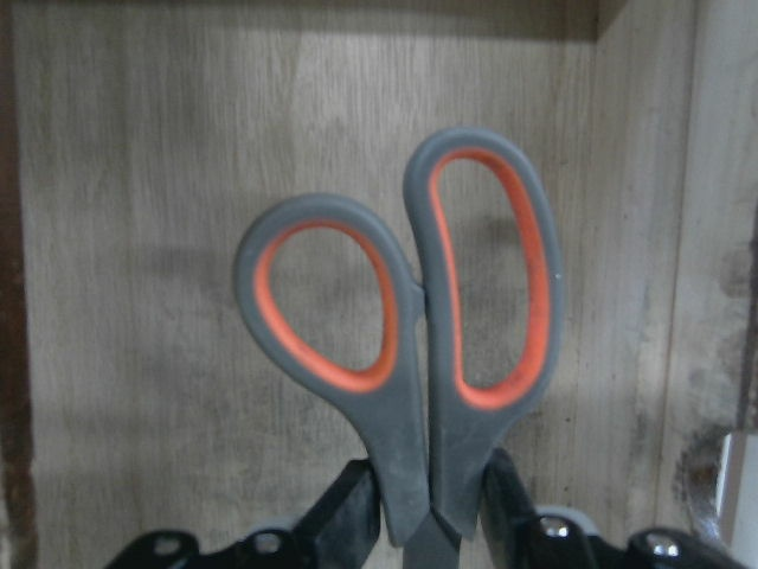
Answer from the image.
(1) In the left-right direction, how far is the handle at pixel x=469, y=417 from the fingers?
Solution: Just about 1.0 cm right.
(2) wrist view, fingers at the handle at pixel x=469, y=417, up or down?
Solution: Up, in its own frame.
